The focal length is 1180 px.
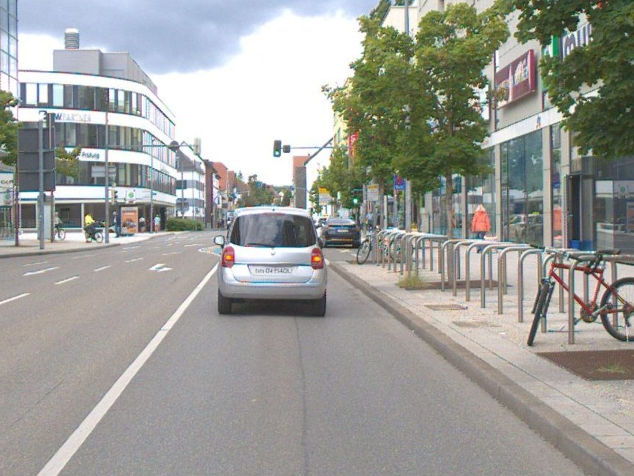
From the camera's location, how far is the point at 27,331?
51.2 feet

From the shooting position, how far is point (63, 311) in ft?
61.4

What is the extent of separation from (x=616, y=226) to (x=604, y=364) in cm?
1846

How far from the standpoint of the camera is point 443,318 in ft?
53.7

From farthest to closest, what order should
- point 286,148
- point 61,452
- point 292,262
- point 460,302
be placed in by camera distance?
point 286,148, point 460,302, point 292,262, point 61,452

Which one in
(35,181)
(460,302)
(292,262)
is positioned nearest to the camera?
(292,262)

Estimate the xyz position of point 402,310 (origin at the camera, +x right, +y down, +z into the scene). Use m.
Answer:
(1.29, 1.04, 17.98)

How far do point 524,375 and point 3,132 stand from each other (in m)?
40.9

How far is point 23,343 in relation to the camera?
14.0 metres

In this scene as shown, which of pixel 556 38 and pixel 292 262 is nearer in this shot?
pixel 556 38

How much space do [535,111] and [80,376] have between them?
92.3 ft

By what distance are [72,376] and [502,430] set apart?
441 centimetres

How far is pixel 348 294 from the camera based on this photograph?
23.2 metres

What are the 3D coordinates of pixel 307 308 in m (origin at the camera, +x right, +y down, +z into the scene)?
(-0.14, 1.01, 17.80)

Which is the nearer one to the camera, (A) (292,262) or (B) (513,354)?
(B) (513,354)

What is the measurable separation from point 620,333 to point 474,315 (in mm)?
3966

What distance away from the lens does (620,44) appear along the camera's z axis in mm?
10406

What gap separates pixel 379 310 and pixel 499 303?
81.9 inches

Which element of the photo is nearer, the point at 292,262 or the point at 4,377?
the point at 4,377

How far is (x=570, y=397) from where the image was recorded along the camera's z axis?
9394mm

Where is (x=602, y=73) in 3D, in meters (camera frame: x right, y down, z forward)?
(2.73, -1.50, 11.39)

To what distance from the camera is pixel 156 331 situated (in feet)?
50.6

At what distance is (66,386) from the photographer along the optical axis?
10.5m
